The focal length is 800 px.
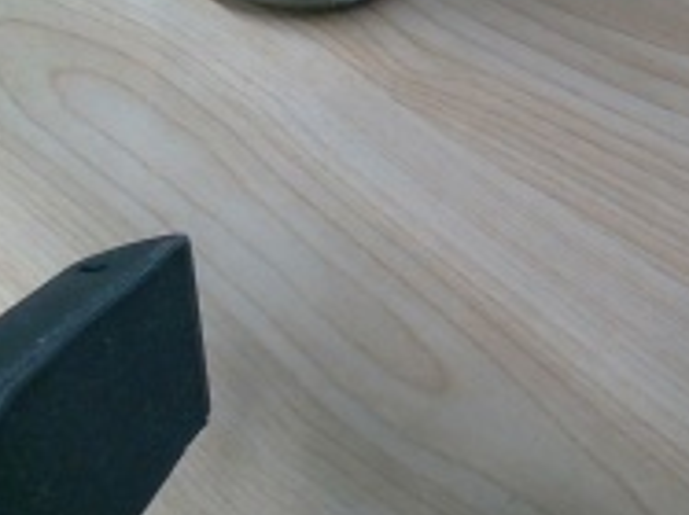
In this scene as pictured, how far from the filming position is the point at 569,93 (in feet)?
0.38

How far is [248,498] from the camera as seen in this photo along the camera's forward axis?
79 millimetres

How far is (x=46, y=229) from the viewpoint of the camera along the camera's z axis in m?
0.10

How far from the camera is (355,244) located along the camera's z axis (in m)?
0.10

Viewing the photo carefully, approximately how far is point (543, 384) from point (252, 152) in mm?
47

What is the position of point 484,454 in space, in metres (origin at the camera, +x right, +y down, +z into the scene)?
(0.014, 0.020, 0.081)

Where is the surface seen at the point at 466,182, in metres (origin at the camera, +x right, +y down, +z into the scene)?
(0.016, -0.010, 0.103)

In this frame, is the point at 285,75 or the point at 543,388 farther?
the point at 285,75

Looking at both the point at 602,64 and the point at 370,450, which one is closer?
the point at 370,450

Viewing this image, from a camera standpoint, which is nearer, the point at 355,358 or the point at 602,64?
the point at 355,358

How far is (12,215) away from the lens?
9.8 cm

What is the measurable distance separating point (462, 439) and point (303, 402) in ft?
0.05

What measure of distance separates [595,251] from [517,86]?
31 millimetres

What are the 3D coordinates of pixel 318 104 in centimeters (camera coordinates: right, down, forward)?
(-0.3, -2.1, 11.1)

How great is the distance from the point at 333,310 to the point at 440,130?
0.03 meters

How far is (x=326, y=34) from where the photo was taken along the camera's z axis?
0.12m

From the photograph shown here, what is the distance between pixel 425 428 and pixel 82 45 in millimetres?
71

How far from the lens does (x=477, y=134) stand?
4.29 inches

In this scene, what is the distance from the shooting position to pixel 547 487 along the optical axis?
3.12 inches

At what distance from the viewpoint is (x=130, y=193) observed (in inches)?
3.96

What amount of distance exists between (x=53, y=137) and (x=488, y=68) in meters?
0.06
